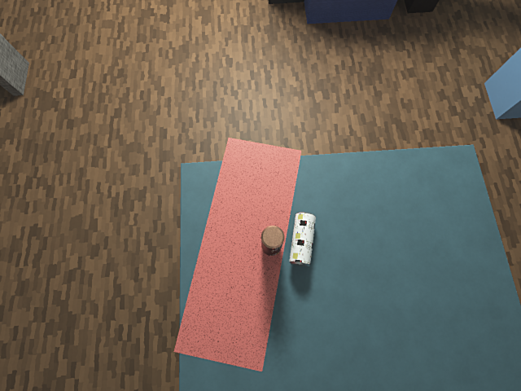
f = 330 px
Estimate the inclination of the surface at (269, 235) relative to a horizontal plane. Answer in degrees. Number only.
0
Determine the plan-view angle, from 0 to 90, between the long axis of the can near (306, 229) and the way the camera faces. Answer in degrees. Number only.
11
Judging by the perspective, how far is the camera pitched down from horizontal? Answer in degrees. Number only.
72
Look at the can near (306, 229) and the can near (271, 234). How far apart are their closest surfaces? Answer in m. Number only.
0.024
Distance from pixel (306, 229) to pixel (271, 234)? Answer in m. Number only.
0.125
